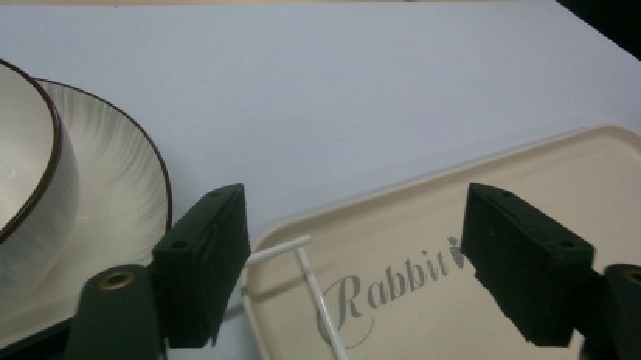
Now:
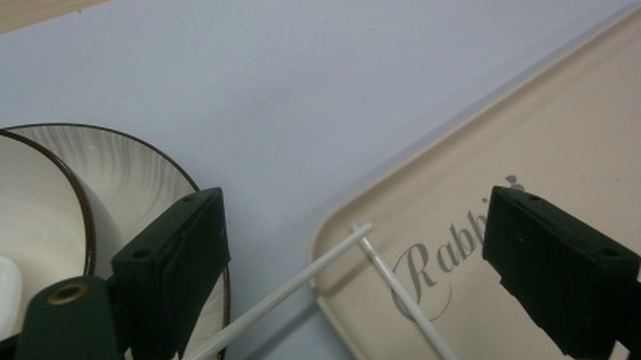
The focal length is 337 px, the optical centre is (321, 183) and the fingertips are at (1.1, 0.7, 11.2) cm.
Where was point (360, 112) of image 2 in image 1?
[335, 151]
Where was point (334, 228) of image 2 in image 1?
[279, 240]
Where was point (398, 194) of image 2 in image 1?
[347, 227]
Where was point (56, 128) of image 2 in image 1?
[56, 86]
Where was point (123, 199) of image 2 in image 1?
[96, 162]
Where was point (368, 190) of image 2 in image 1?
[319, 214]
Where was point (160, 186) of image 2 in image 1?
[132, 161]
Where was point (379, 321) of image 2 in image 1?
[297, 337]
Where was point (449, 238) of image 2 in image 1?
[383, 278]
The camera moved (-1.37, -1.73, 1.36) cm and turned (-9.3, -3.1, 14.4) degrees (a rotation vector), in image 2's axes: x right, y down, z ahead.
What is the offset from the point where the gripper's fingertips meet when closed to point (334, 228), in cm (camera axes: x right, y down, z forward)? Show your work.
Match in image 1: (279, 240)
Lens distortion: small
Without the rotation = (279, 240) rotated by (9.3, 3.1, -14.4) degrees = (306, 191)
Disparity in y = 191 − 228 = -37 px
Pixels from centre = 191 − 183 = 8 px
Depth = (focal length × move down − pixels from centre × move ahead) / disparity = (337 × (-1.73) − 8 × 1.36) / (-37) = (-583.01 − 10.88) / (-37) = -593.89 / (-37) = 16.1 cm
Right of the camera = (x − centre x) × depth / focal length = (334 − 321) × 16.1 / 337 = 0.6 cm
Down from the camera = (y − centre y) × depth / focal length = (228 − 183) × 16.1 / 337 = 2.1 cm
Offset = (right, down, depth) − fingertips = (0.6, 2.1, 16.1) − (1.1, 0.7, 11.2) = (-0.5, 1.4, 4.9) cm
Between the fingers? no
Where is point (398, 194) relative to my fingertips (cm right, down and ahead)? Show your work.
Match in image 1: (347, 227)
Lens distortion: small
Without the rotation = (347, 227) rotated by (9.3, 3.1, -14.4) degrees = (368, 163)
Disparity in y = 163 − 194 = -31 px
Pixels from centre = 163 − 183 = -20 px
Depth = (focal length × move down − pixels from centre × move ahead) / disparity = (337 × (-1.73) − (-20) × 1.36) / (-31) = (-583.01 − (-27.2)) / (-31) = -555.81 / (-31) = 17.9 cm
Right of the camera = (x − centre x) × depth / focal length = (398 − 321) × 17.9 / 337 = 4.1 cm
Down from the camera = (y − centre y) × depth / focal length = (194 − 183) × 17.9 / 337 = 0.6 cm
Offset = (right, down, depth) − fingertips = (4.1, 0.6, 17.9) − (1.1, 0.7, 11.2) = (3.0, -0.1, 6.7) cm
Between the fingers? no
